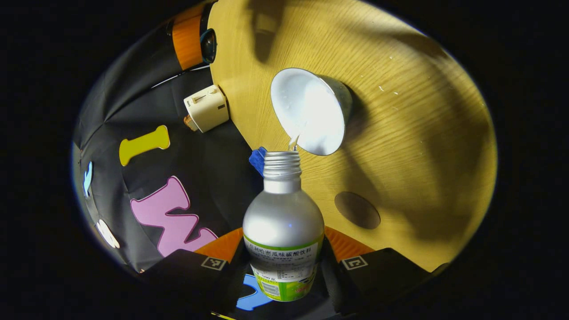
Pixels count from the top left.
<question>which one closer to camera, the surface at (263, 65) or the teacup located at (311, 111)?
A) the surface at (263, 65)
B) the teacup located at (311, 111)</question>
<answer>B) the teacup located at (311, 111)</answer>
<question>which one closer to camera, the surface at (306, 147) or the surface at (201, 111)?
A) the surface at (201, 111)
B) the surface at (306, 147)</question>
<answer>B) the surface at (306, 147)</answer>
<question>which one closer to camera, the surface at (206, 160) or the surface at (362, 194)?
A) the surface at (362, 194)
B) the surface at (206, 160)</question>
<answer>A) the surface at (362, 194)</answer>
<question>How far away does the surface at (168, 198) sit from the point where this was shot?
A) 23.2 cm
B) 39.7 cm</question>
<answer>B) 39.7 cm</answer>
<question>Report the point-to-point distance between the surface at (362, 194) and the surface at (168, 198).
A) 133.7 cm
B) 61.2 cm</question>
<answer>B) 61.2 cm</answer>
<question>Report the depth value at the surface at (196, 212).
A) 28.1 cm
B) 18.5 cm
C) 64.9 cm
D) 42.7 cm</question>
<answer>D) 42.7 cm</answer>
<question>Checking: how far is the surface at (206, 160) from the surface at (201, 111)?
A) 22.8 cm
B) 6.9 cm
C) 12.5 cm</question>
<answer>A) 22.8 cm</answer>
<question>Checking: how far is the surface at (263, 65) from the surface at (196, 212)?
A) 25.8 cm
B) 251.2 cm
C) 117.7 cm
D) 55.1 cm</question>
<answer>D) 55.1 cm</answer>
